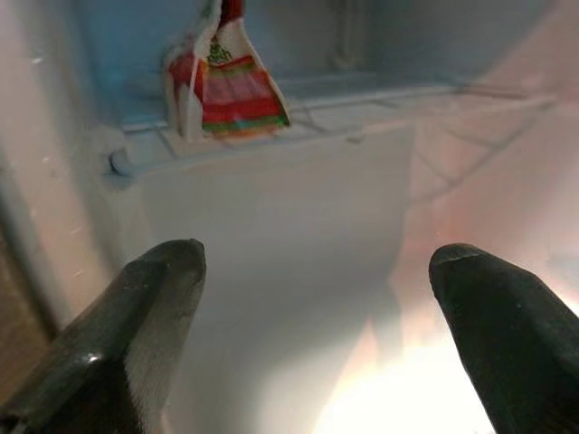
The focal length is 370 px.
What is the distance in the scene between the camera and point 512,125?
13.63 inches

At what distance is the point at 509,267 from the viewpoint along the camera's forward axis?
3.08 inches

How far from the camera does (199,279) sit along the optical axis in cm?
9.3

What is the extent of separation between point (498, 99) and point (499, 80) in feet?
0.06

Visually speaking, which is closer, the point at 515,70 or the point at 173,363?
the point at 173,363

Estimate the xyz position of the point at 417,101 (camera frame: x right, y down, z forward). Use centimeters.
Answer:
(12.7, -11.6, 36.3)

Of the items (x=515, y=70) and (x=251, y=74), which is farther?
(x=515, y=70)

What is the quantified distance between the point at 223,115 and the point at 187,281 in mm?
161

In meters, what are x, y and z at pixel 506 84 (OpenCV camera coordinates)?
(0.202, -0.125, 0.340)

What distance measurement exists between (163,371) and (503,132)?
384 mm

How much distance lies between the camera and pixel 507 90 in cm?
33.9

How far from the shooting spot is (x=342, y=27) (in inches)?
18.42

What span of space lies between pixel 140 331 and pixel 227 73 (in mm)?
187

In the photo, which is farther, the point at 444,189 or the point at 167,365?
the point at 444,189

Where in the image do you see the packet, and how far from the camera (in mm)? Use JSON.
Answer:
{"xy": [227, 86], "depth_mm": 220}

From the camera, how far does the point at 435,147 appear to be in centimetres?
39.2

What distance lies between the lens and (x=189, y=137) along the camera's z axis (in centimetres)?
22.2

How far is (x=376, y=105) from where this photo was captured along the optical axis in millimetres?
345
